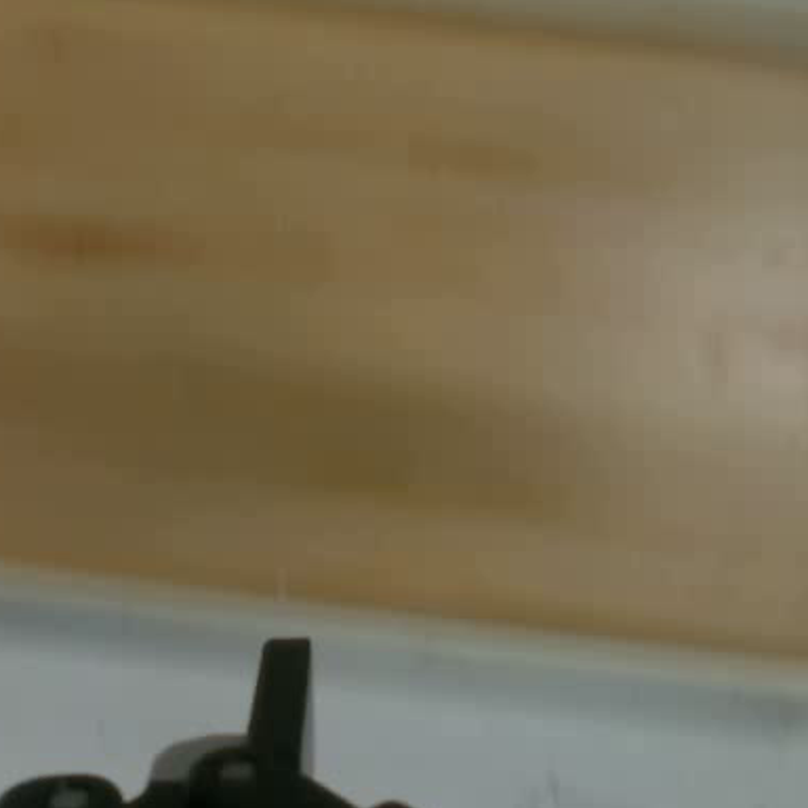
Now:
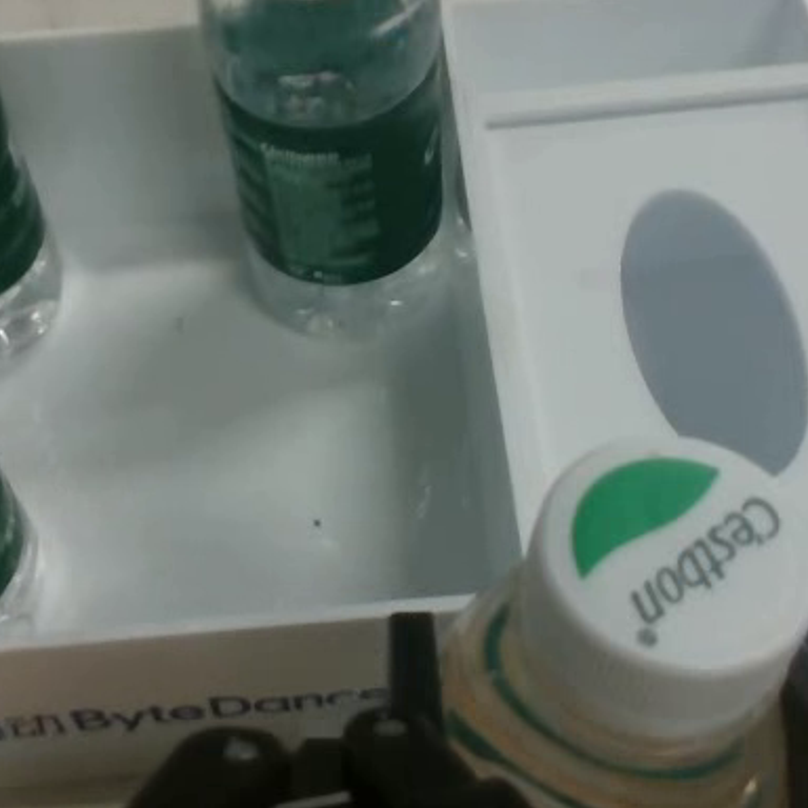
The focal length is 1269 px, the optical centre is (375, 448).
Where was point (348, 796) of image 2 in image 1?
on the gripper
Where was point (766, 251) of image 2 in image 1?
out of view
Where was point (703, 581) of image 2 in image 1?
out of view
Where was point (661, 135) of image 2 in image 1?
out of view
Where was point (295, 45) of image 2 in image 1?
out of view
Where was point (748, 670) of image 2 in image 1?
out of view
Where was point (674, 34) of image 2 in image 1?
out of view
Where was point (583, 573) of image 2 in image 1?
out of view
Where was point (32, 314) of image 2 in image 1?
out of view
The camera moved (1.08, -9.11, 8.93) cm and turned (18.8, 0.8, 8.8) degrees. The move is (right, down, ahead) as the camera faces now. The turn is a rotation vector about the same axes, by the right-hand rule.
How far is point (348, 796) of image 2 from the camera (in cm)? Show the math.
Same point in image 1: it moves with the camera, so can't triangulate
Depth by eye ≈ 13.0 cm
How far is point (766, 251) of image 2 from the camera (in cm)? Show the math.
Same point in image 1: out of view, so can't triangulate
Depth by eye ≈ 32.0 cm
